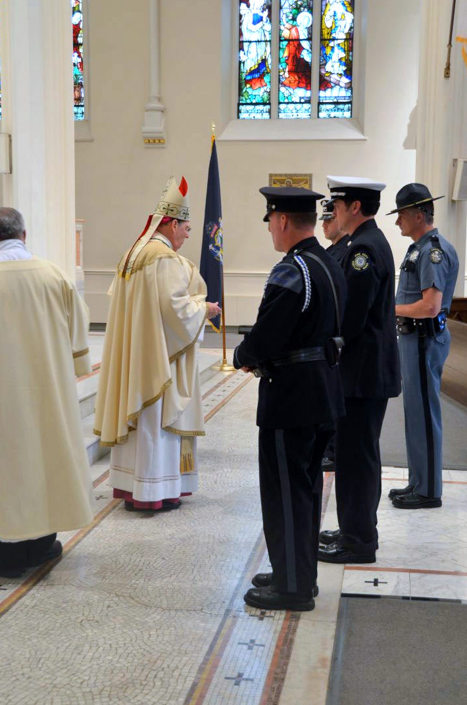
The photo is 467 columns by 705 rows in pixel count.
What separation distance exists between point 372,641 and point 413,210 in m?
2.32

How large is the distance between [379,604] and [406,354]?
1604 mm

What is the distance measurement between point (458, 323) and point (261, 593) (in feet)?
13.9

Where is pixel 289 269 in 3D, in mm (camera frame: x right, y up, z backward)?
(203, 300, -2794)

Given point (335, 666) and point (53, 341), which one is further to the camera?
point (53, 341)

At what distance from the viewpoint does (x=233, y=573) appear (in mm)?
3427

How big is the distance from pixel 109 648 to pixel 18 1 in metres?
5.38

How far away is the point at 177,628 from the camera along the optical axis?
292cm

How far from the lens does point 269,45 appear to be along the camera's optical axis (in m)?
12.4

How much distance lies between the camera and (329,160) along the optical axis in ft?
39.5

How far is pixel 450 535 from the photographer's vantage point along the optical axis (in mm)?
3912

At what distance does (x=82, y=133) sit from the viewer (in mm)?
12408

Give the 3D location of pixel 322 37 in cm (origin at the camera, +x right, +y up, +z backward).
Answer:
(142, 503, -1233)

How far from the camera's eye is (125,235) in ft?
40.9

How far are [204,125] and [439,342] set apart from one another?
870cm

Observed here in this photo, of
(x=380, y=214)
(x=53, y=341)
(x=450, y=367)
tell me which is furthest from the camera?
(x=380, y=214)

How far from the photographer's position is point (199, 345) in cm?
1071

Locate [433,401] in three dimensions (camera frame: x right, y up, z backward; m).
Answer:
(1.10, -0.27, -4.26)

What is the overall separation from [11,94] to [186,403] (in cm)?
350

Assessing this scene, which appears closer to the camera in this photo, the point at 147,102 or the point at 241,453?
the point at 241,453

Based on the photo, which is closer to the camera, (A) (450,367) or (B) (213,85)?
(A) (450,367)

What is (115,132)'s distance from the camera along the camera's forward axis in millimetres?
12280

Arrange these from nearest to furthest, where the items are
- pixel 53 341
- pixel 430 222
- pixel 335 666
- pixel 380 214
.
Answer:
1. pixel 335 666
2. pixel 53 341
3. pixel 430 222
4. pixel 380 214
